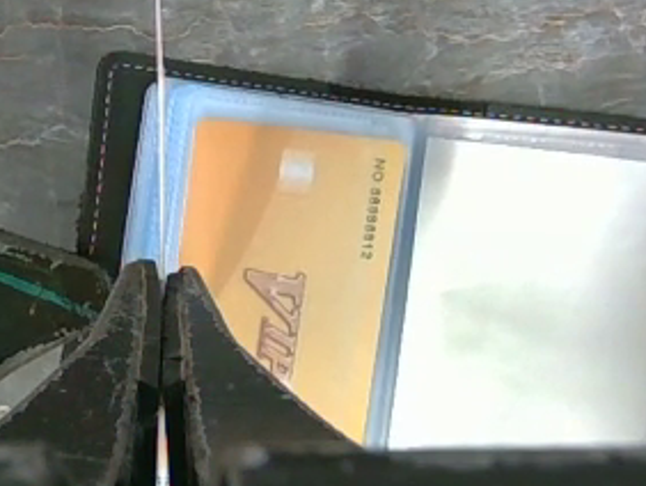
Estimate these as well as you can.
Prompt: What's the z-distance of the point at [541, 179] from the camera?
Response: 23.1 cm

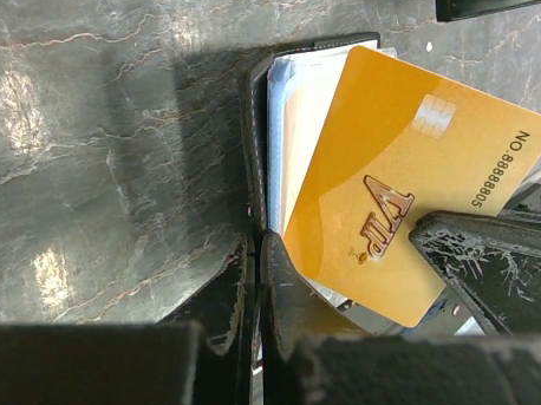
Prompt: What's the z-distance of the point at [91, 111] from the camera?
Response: 14.6 cm

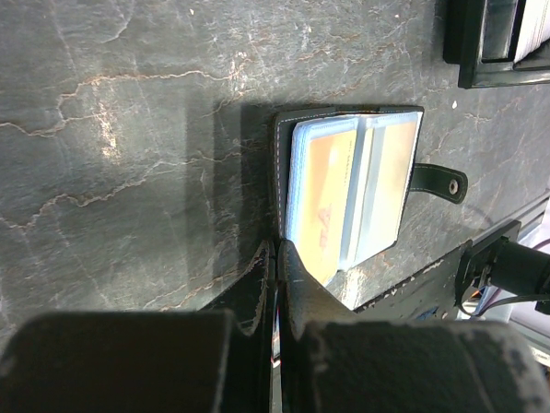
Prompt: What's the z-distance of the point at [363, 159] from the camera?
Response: 19.5 cm

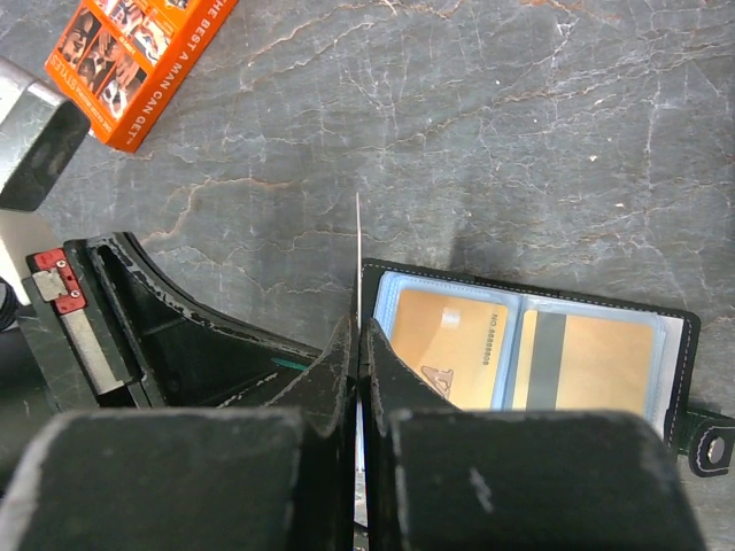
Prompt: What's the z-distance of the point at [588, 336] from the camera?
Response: 21.2 cm

